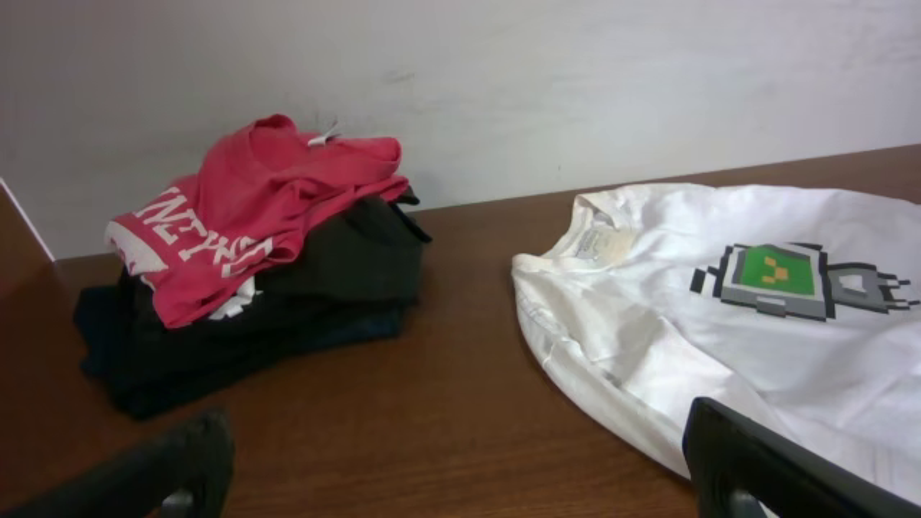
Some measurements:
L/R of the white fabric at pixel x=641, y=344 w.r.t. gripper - Right.
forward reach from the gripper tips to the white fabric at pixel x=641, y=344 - 20 centimetres.
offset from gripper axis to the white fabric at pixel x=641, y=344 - 13 centimetres to the right, then 13 centimetres down.
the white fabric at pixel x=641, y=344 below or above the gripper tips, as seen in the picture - Above.
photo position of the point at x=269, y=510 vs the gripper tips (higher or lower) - Lower.
